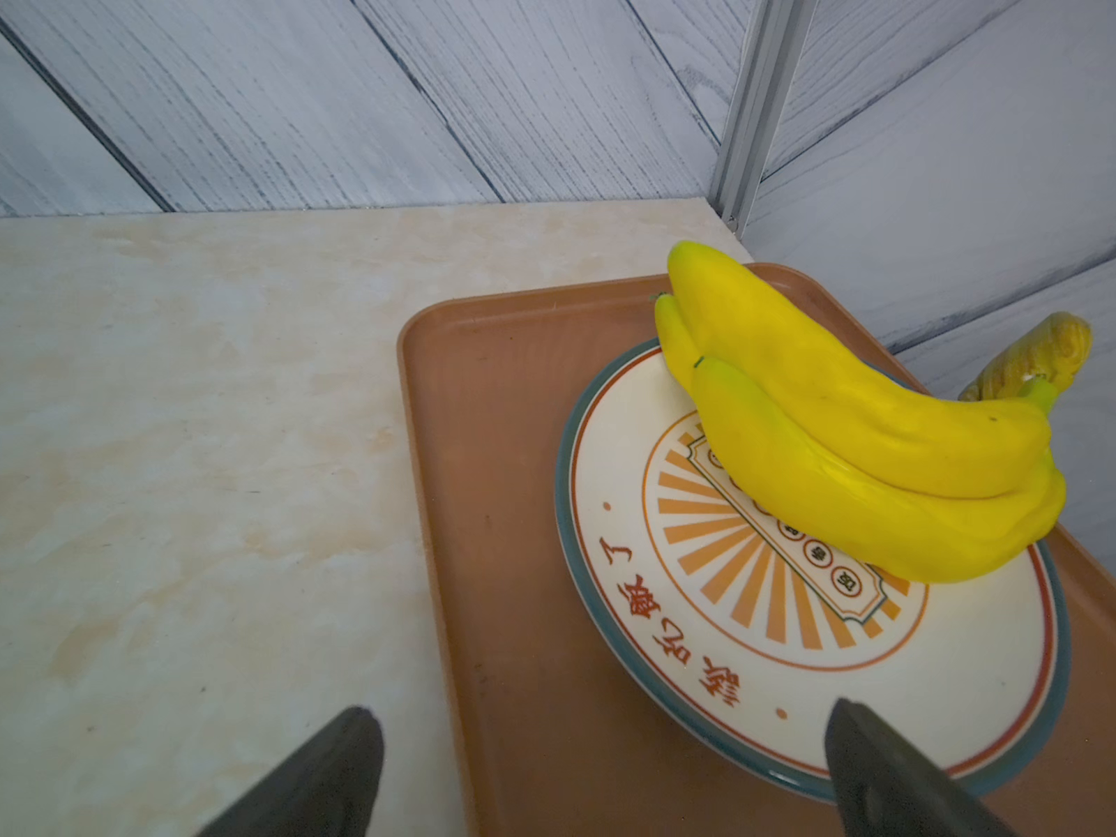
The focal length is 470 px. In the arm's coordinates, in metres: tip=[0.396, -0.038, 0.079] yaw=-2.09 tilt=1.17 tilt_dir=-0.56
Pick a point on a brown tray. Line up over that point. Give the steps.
Brown tray: pixel (576, 759)
Going straight down, the gripper lands at: (589, 757)
Gap right in the image ≈ -0.004 m
Gap up in the image ≈ -0.001 m
Image right, in the arm's axes = (cos(yaw), sin(yaw)) = (cos(-2.09), sin(-2.09)) = (-0.496, -0.868)
Image up, in the arm's axes = (-sin(yaw), cos(yaw)) = (0.868, -0.496)
Move = gap right × image right + gap up × image up = -0.004 × (-0.496, -0.868) + (-0.001) × (0.868, -0.496) = (0.001, 0.004) m
New position = tip + move = (0.396, -0.038) + (0.001, 0.004) = (0.397, -0.034) m
Length of the move = √(0.001² + 0.004²) = 0.004 m
Lined up before the move (within 0.02 m)? 0.004 < 0.02, so yes
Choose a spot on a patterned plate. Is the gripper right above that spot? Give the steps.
Patterned plate: pixel (748, 623)
Going straight down, the gripper lands at: (589, 757)
Gap right in the image ≈ 0.055 m
Gap up in the image ≈ 0.037 m
Image right, in the arm's axes = (cos(yaw), sin(yaw)) = (cos(-2.09), sin(-2.09)) = (-0.496, -0.868)
Image up, in the arm's axes = (-sin(yaw), cos(yaw)) = (0.868, -0.496)
Move = gap right × image right + gap up × image up = 0.055 × (-0.496, -0.868) + 0.037 × (0.868, -0.496) = (0.005, -0.066) m
New position = tip + move = (0.396, -0.038) + (0.005, -0.066) = (0.401, -0.104) m
Length of the move = √(0.005² + (-0.066)²) = 0.066 m
Lined up (within 0.02 m)? 0.066 ≥ 0.02, so no
